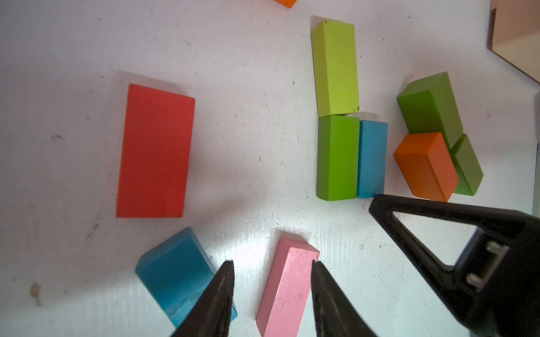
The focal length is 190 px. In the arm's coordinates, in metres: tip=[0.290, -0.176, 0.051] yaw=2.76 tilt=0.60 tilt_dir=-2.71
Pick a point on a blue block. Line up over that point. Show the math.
Blue block: pixel (175, 270)
Going straight down, the gripper lands at: (246, 240)
Gap right in the picture ≈ -0.044 m
Gap up in the picture ≈ -0.003 m
Picture right, in the arm's axes = (cos(yaw), sin(yaw)) = (cos(2.76), sin(2.76)) = (-0.928, 0.372)
Picture up, in the arm's axes = (-sin(yaw), cos(yaw)) = (-0.372, -0.928)
Move = gap right · picture right + gap up · picture up = -0.044 · (-0.928, 0.372) + (-0.003) · (-0.372, -0.928) = (0.042, -0.014) m
Goal = tip + move = (0.290, -0.176) + (0.042, -0.014) = (0.332, -0.190) m
Length of the move = √(0.042² + (-0.014)²) = 0.044 m
Lined up to begin with (within 0.02 m)? 0.044 ≥ 0.02, so no
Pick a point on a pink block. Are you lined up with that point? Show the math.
Pink block: pixel (287, 288)
Going straight down, the gripper lands at: (246, 240)
Gap right in the picture ≈ 0.024 m
Gap up in the picture ≈ -0.031 m
Picture right, in the arm's axes = (cos(yaw), sin(yaw)) = (cos(2.76), sin(2.76)) = (-0.928, 0.372)
Picture up, in the arm's axes = (-sin(yaw), cos(yaw)) = (-0.372, -0.928)
Move = gap right · picture right + gap up · picture up = 0.024 · (-0.928, 0.372) + (-0.031) · (-0.372, -0.928) = (-0.011, 0.038) m
Goal = tip + move = (0.290, -0.176) + (-0.011, 0.038) = (0.279, -0.138) m
Length of the move = √((-0.011)² + 0.038²) = 0.040 m
Lined up (within 0.02 m)? 0.040 ≥ 0.02, so no
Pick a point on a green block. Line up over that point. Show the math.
Green block: pixel (332, 34)
Going straight down, the gripper lands at: (246, 240)
Gap right in the picture ≈ 0.058 m
Gap up in the picture ≈ 0.134 m
Picture right, in the arm's axes = (cos(yaw), sin(yaw)) = (cos(2.76), sin(2.76)) = (-0.928, 0.372)
Picture up, in the arm's axes = (-sin(yaw), cos(yaw)) = (-0.372, -0.928)
Move = gap right · picture right + gap up · picture up = 0.058 · (-0.928, 0.372) + 0.134 · (-0.372, -0.928) = (-0.104, -0.103) m
Goal = tip + move = (0.290, -0.176) + (-0.104, -0.103) = (0.186, -0.279) m
Length of the move = √((-0.104)² + (-0.103)²) = 0.146 m
Lined up to begin with (within 0.02 m)? 0.146 ≥ 0.02, so no
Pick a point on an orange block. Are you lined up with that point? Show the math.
Orange block: pixel (420, 155)
Going straight down, the gripper lands at: (246, 240)
Gap right in the picture ≈ 0.153 m
Gap up in the picture ≈ 0.055 m
Picture right, in the arm's axes = (cos(yaw), sin(yaw)) = (cos(2.76), sin(2.76)) = (-0.928, 0.372)
Picture up, in the arm's axes = (-sin(yaw), cos(yaw)) = (-0.372, -0.928)
Move = gap right · picture right + gap up · picture up = 0.153 · (-0.928, 0.372) + 0.055 · (-0.372, -0.928) = (-0.162, 0.006) m
Goal = tip + move = (0.290, -0.176) + (-0.162, 0.006) = (0.128, -0.170) m
Length of the move = √((-0.162)² + 0.006²) = 0.162 m
Lined up (within 0.02 m)? 0.162 ≥ 0.02, so no
